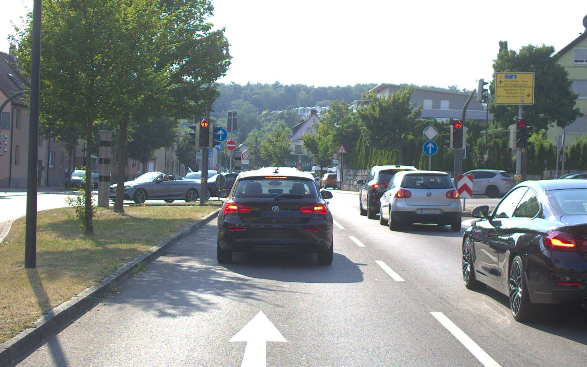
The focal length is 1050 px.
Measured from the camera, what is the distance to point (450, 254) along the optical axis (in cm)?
1821

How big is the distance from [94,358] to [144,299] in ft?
11.7

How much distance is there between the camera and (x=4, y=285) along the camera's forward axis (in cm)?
1152

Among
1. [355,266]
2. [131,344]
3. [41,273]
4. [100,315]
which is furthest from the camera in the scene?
[355,266]

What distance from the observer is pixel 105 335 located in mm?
9152

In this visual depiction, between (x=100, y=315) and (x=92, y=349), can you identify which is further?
(x=100, y=315)

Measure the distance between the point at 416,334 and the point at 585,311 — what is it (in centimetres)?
155

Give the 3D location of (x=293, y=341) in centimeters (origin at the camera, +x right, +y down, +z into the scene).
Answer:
(2, 139, 903)

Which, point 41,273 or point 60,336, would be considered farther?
point 41,273

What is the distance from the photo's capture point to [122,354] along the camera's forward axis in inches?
331

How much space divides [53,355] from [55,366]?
420 millimetres

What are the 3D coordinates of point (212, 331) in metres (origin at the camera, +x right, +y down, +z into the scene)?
(-0.72, 1.36, 9.47)

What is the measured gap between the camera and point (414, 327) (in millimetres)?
9902

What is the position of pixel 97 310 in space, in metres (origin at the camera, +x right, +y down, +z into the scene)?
(-2.02, 1.35, 10.88)

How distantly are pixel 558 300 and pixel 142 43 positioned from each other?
11801 mm

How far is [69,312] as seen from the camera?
971cm

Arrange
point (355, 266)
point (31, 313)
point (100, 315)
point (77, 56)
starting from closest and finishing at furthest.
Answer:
point (31, 313) < point (100, 315) < point (355, 266) < point (77, 56)

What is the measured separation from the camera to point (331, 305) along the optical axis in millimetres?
11413

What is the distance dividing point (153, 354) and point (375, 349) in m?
1.87

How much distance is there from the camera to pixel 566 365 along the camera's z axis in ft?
26.6

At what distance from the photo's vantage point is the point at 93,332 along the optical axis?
9417mm

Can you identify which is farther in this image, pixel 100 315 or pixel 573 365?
pixel 100 315

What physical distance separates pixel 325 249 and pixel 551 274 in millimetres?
6591
